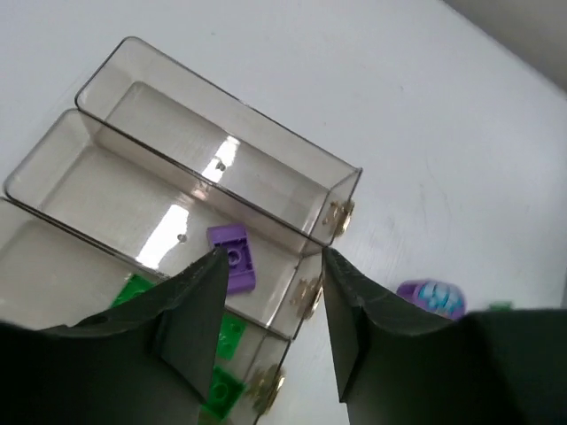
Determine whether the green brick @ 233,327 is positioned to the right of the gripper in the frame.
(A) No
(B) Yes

A

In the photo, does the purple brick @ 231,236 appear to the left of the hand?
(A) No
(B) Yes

B

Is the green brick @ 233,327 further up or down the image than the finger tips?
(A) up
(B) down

B

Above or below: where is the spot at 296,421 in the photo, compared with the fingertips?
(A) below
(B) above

A

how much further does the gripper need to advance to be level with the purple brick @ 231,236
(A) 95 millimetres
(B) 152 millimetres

A

